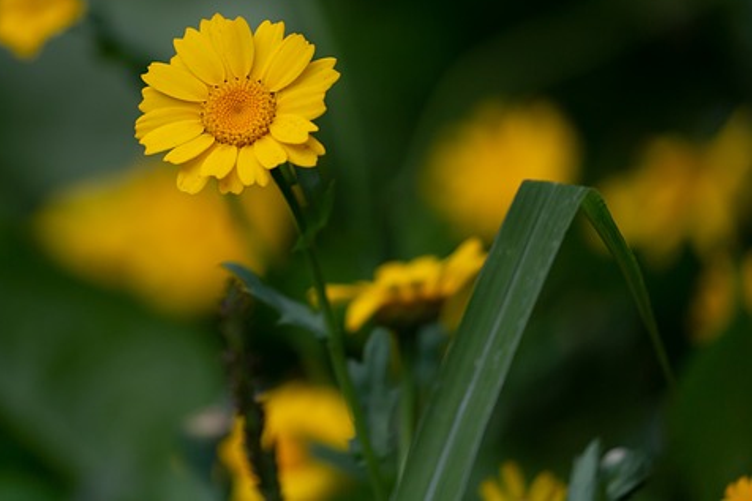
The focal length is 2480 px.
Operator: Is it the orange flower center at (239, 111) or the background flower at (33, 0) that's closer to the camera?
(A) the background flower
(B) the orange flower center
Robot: (B)
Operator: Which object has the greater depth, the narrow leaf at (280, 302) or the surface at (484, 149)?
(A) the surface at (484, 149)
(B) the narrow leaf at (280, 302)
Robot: (A)
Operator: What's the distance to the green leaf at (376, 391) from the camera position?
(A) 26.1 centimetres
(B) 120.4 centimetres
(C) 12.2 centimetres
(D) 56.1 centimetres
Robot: (D)
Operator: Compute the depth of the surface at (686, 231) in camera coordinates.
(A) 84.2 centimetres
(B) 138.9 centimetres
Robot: (A)
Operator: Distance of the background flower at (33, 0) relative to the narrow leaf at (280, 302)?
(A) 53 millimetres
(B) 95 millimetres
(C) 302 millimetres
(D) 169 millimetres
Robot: (D)
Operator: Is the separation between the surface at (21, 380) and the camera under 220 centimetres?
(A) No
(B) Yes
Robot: (B)
